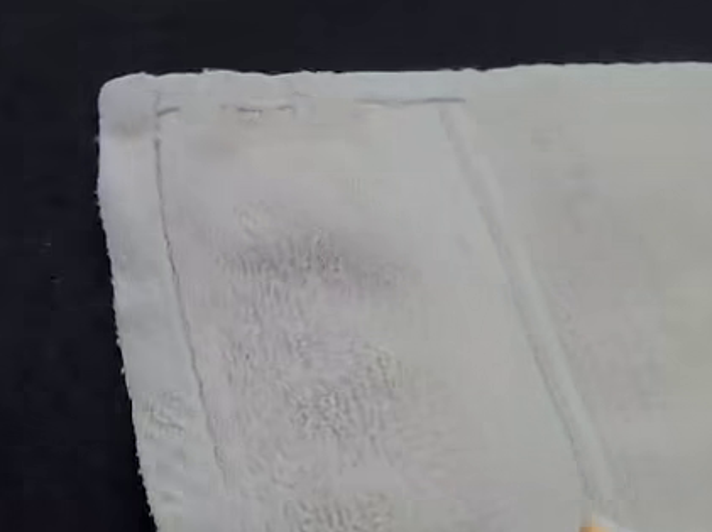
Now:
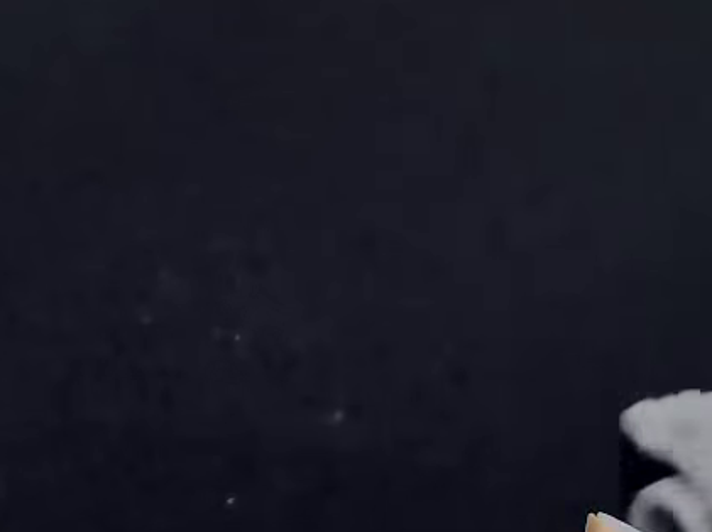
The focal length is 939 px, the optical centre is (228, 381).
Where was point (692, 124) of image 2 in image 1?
out of view
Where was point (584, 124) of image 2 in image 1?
out of view
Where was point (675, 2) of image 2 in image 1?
out of view
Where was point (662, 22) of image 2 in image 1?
out of view
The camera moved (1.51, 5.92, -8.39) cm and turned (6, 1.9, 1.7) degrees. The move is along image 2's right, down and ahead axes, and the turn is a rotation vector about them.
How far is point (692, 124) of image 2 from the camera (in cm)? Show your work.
Same point in image 1: out of view, so can't triangulate
Depth by eye: about 32.1 cm
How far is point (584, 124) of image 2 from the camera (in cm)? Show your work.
Same point in image 1: out of view, so can't triangulate
Depth by eye: about 30.9 cm
